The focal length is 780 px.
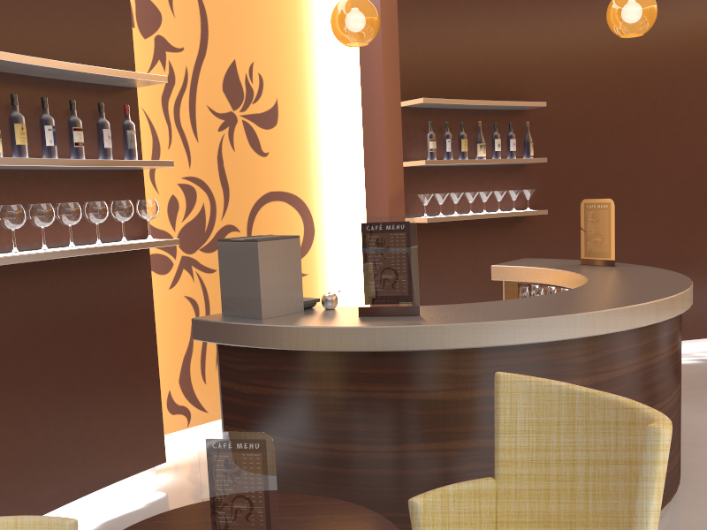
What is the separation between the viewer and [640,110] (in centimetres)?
702

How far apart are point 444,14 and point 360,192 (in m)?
1.58

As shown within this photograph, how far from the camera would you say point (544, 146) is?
6.69 m

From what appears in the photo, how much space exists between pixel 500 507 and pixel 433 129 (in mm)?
4054

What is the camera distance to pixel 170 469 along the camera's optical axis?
473cm

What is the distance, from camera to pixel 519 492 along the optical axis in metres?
2.48

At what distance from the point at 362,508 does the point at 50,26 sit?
115 inches

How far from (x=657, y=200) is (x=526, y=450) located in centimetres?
530

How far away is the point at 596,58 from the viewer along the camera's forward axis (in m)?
6.83

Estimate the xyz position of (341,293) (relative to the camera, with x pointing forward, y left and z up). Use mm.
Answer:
(6589, 100, -243)

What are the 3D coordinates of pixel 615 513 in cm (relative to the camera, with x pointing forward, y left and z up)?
(225, -76, -72)

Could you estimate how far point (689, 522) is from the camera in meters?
3.65

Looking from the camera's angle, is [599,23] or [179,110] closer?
[179,110]

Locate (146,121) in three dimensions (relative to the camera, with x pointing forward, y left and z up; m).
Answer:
(5.28, 1.38, 0.96)

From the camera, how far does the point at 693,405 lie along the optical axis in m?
5.57

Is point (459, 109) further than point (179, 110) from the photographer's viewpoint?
Yes

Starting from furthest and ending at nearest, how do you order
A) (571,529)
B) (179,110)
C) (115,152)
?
(179,110) > (115,152) > (571,529)

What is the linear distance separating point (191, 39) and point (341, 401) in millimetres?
3350

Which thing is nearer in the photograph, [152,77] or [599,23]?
[152,77]

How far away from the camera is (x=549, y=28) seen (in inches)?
261

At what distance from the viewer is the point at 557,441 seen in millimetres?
2437

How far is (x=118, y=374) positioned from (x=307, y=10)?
11.1 ft

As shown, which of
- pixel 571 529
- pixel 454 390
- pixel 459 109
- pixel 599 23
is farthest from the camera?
pixel 599 23
